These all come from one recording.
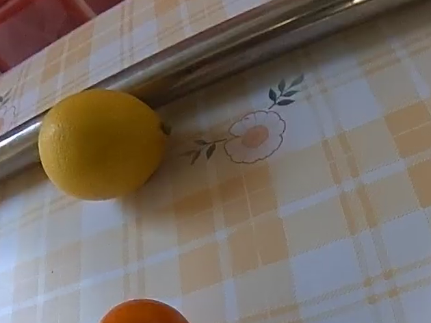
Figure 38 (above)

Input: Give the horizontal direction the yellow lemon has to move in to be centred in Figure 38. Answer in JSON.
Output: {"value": "right"}
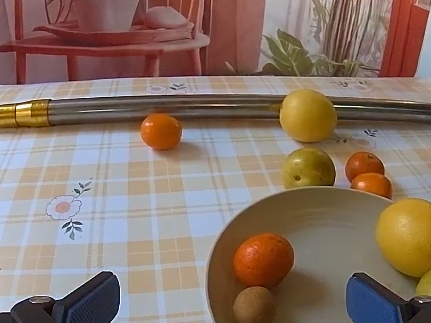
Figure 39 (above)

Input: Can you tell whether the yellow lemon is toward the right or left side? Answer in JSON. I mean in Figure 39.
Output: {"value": "right"}
